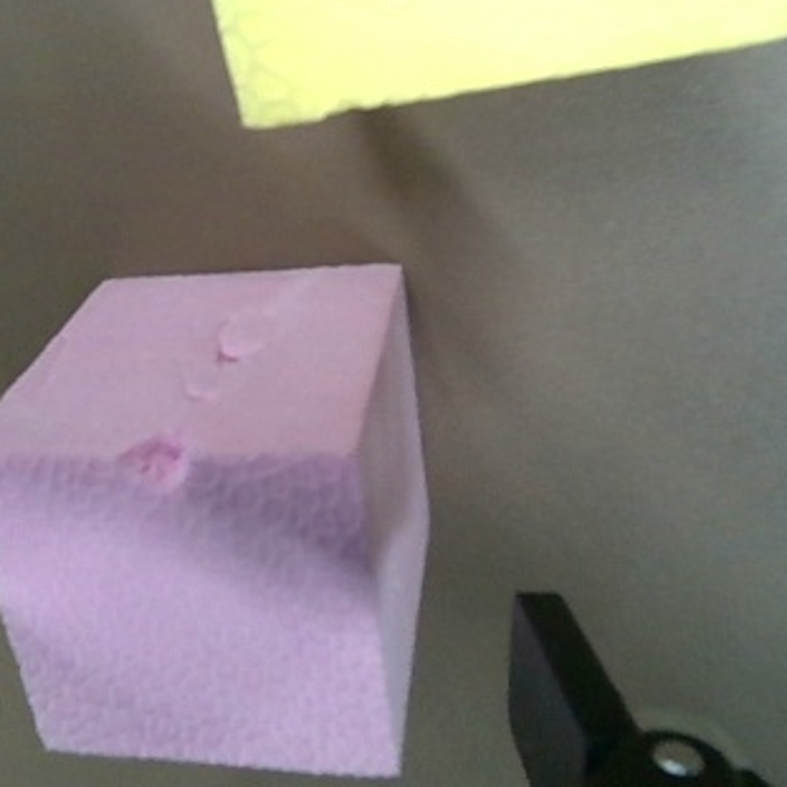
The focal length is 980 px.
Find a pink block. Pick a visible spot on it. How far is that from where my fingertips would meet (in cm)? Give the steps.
Where the fingertips would meet: at (224, 642), depth ≈ 16.4 cm
Pink block: at (191, 489), depth ≈ 13.4 cm
Forward = object depth - fingertip depth = 13.4 - 16.4 = -3.0 cm
Right of the fingertips ≈ -0.3 cm
Down from the fingertips ≈ -3.2 cm
Distance = √(forward² + right² + down²) = √((-3.0)² + (-0.3)² + (-3.2)²) = 4.4 cm
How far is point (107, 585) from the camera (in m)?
0.143
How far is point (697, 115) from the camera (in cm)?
16.1
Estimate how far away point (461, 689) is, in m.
0.219
